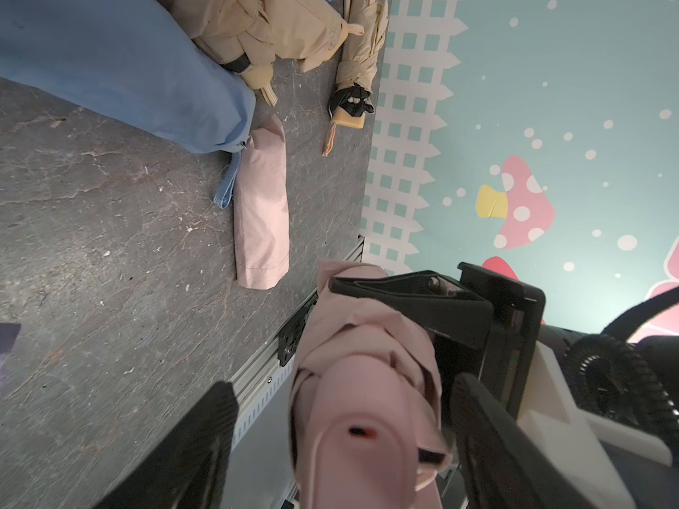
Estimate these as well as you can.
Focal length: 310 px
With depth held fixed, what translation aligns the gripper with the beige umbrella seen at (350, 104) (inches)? right 0.6 inches and up 1.0 inches
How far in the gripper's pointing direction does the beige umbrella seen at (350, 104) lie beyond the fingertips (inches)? 17.1 inches
